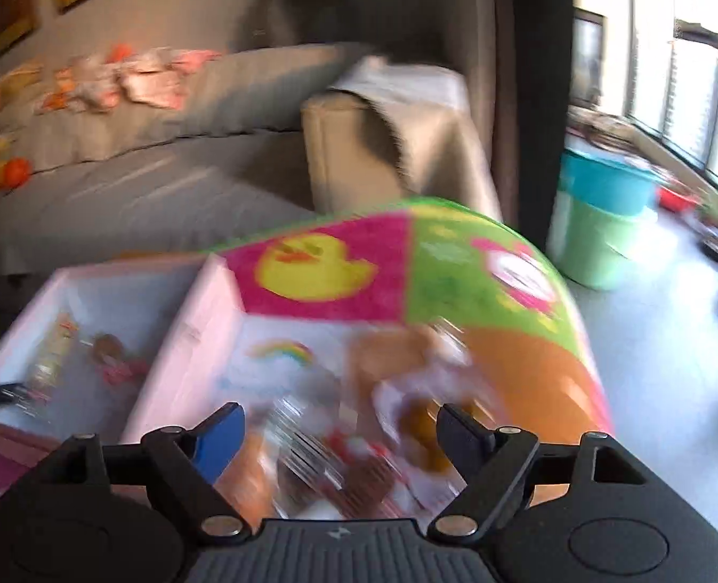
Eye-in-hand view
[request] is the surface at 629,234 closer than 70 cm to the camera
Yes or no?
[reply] No
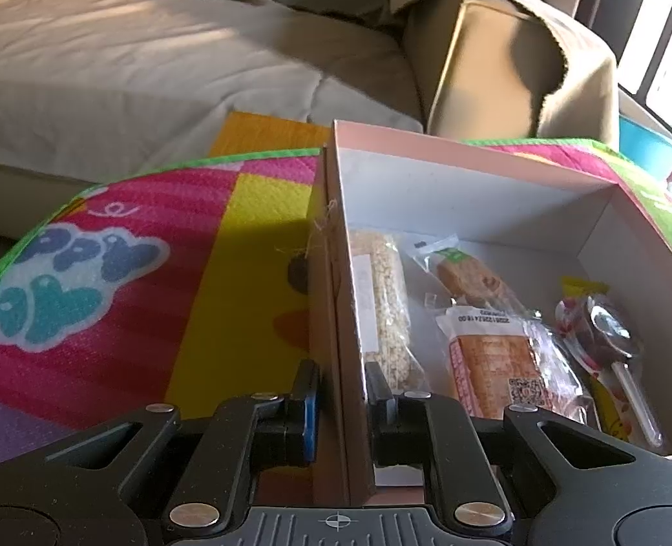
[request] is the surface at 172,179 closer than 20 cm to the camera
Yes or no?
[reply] No
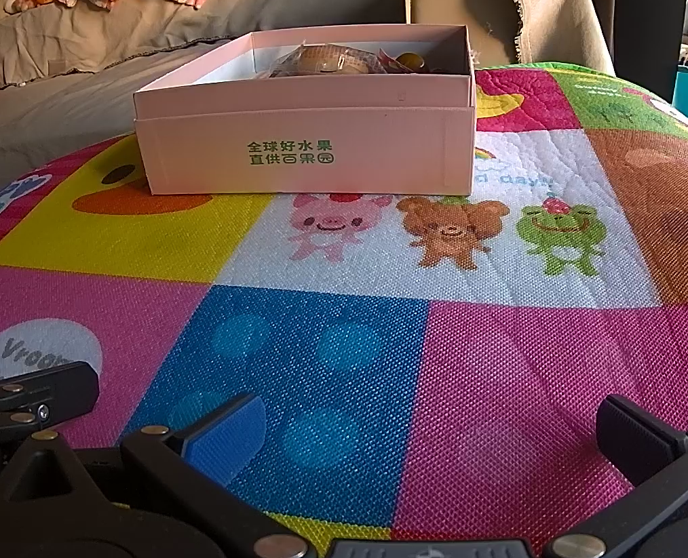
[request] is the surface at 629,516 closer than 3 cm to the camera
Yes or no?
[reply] No
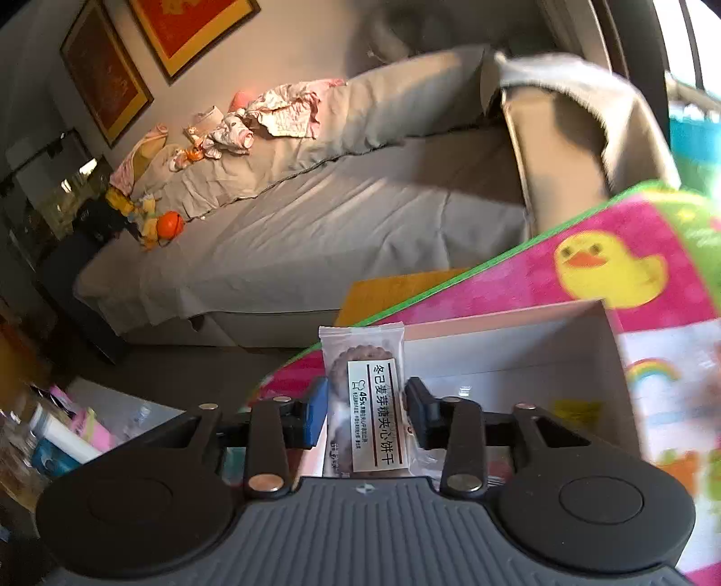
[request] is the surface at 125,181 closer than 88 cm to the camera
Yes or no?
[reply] No
